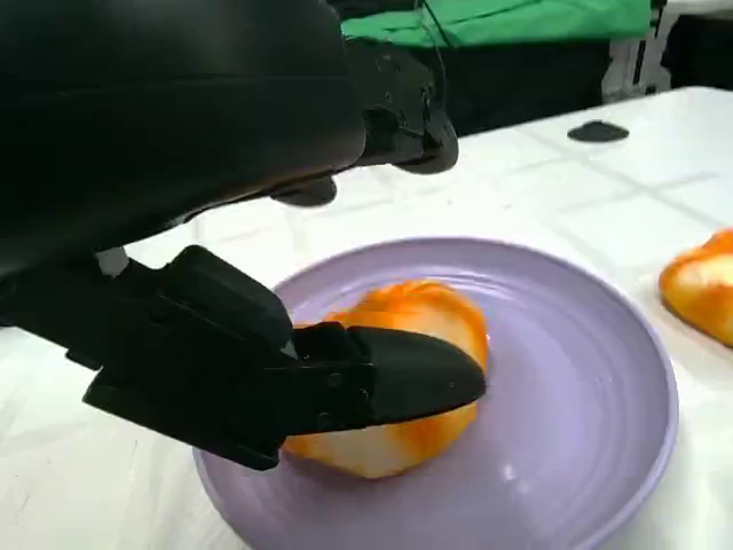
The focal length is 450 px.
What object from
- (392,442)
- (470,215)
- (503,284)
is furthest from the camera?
(470,215)

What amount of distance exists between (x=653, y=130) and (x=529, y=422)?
42.1cm

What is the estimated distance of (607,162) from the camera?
0.417 meters

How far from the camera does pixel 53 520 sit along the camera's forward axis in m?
0.186

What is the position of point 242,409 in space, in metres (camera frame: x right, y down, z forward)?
(-0.029, 0.030, 0.102)

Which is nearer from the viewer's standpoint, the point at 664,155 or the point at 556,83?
the point at 664,155

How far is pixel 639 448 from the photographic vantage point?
0.520 ft

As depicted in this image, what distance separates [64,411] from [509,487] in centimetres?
22.7

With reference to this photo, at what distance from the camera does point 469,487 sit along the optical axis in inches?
6.69

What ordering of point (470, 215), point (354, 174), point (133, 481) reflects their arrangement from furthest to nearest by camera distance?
point (354, 174) > point (470, 215) > point (133, 481)

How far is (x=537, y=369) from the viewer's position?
0.704 feet

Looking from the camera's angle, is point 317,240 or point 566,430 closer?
point 566,430

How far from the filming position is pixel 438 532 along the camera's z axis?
157mm

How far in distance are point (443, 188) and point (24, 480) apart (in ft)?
1.164

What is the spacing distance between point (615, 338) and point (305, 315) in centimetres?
15.9

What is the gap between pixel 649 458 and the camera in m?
0.148

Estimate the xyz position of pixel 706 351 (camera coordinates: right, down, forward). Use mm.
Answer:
(159, 36, 213)

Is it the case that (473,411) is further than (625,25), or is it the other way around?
(625,25)

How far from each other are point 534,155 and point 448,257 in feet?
0.773

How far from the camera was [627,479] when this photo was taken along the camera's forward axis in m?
0.148

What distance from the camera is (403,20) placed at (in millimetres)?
773

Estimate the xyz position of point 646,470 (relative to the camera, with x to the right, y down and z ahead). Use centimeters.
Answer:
(8.8, 6.2, 14.3)

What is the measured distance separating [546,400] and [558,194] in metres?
0.229
